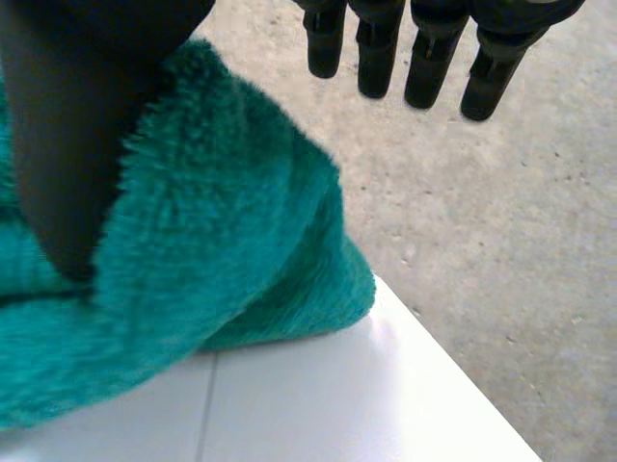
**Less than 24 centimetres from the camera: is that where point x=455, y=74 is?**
No

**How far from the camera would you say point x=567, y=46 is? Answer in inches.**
19.0

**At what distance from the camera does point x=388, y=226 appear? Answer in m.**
0.513

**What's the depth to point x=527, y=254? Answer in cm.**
54.9

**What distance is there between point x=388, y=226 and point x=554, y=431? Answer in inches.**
19.5

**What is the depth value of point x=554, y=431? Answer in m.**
0.648

